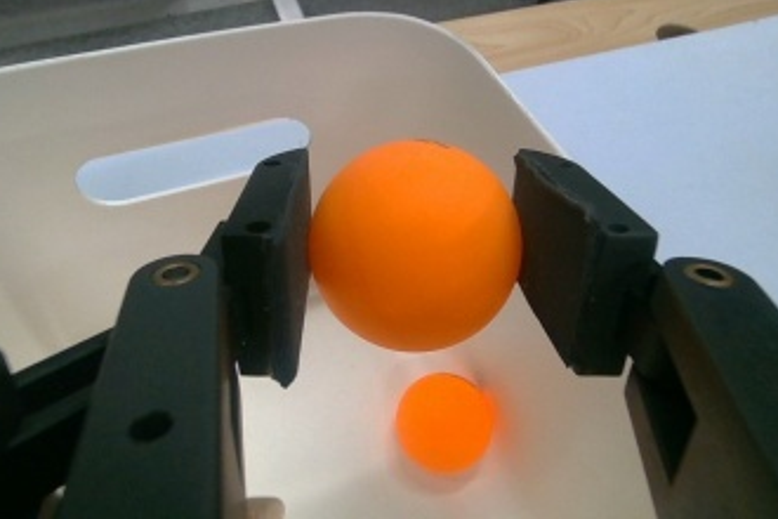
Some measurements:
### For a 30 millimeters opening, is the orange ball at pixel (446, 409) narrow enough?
no

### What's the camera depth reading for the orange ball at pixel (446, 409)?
It's roughly 221 millimeters from the lens.

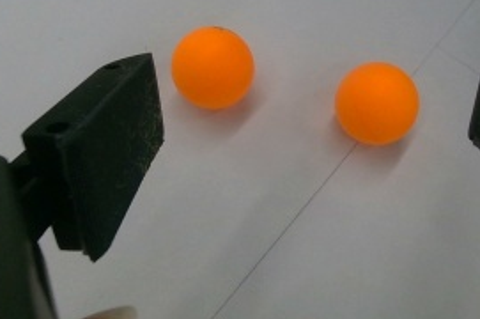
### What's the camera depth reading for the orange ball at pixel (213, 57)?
It's roughly 171 millimeters from the lens.

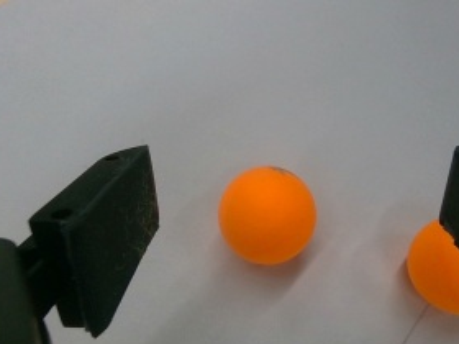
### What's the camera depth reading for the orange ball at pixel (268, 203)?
It's roughly 129 millimeters from the lens.

